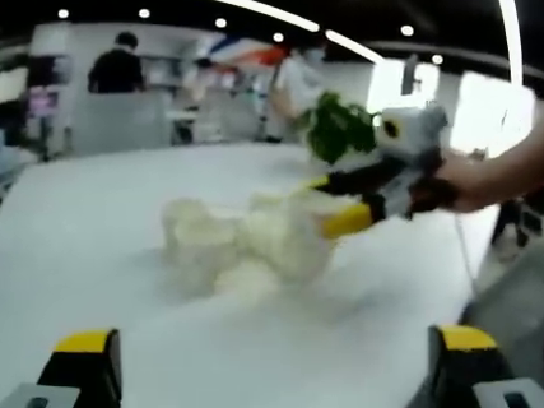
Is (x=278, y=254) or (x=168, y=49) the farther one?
(x=168, y=49)

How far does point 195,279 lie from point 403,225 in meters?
0.54

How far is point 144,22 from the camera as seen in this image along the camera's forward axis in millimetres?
3813

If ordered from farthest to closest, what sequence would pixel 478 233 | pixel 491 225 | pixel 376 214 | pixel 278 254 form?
pixel 491 225, pixel 478 233, pixel 278 254, pixel 376 214

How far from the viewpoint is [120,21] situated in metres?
3.52

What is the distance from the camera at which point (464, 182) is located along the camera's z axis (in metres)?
0.26

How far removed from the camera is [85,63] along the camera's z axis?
134.89 inches

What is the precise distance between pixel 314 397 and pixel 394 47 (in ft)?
19.07

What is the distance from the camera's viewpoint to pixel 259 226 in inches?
15.98

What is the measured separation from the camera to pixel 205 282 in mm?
323

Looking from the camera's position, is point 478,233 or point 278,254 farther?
point 478,233

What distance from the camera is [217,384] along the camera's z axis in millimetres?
211

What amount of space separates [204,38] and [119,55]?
3.56 metres

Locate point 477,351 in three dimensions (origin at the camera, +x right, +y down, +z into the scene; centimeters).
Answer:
(8.3, 5.8, 7.4)

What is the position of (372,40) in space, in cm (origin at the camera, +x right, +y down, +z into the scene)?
(204.9, -335.1, 454.6)

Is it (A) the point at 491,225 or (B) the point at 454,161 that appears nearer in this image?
(B) the point at 454,161

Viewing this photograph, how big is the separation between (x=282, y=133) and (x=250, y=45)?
4.76 m

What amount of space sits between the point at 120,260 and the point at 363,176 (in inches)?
14.42

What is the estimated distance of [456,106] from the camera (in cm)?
420.2

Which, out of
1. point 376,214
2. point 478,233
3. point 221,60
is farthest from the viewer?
point 221,60

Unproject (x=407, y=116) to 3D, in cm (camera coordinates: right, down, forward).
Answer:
(14.7, -9.6, 26.0)

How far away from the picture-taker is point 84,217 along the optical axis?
18.26 inches

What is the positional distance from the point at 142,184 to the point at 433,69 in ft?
19.36
